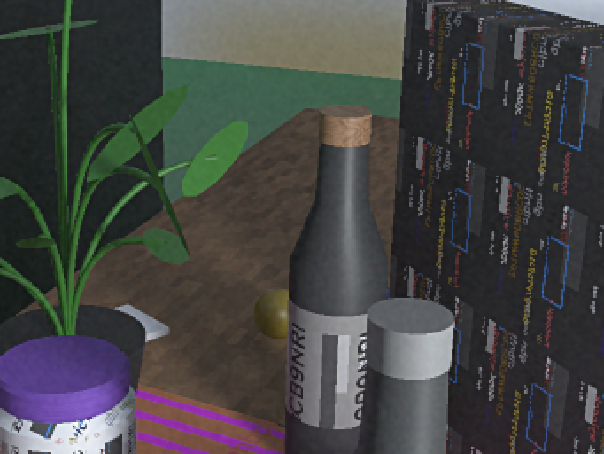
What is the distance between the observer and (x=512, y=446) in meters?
0.673

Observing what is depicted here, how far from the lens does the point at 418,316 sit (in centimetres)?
39.7

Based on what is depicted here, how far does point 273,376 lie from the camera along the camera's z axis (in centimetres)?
84.7

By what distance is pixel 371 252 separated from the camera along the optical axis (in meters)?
0.670

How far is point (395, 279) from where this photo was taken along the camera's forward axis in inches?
30.25

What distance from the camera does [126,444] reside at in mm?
531

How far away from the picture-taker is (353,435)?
2.304 feet

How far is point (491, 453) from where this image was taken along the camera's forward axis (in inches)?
27.31

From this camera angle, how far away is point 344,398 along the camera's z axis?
69.1 centimetres
